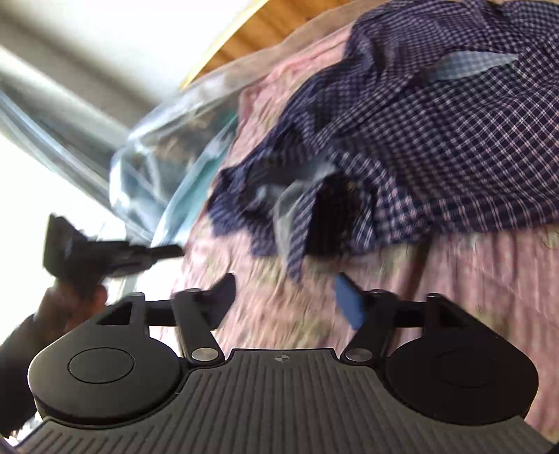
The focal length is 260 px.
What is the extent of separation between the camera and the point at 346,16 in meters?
0.385

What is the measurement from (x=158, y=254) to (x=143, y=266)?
0.087 feet

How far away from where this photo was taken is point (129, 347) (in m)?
0.055

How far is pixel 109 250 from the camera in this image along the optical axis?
0.272m

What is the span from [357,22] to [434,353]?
56.6 cm

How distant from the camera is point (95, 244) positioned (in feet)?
0.879

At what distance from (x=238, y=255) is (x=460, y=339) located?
330 millimetres

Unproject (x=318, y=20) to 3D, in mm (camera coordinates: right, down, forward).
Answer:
(70, -438, 407)

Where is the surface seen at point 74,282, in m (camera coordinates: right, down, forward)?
(-0.268, 0.065, 0.248)

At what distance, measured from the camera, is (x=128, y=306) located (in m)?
0.078

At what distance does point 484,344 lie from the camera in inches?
2.09

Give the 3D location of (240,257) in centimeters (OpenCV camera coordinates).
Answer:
(-6.2, 3.6, 36.1)

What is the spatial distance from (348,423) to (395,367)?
0.020 meters

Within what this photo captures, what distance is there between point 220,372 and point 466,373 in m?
0.061

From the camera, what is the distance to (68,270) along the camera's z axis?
246mm

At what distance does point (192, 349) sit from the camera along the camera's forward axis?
0.060 metres

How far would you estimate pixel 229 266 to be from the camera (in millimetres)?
371

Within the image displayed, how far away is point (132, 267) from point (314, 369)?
0.314m
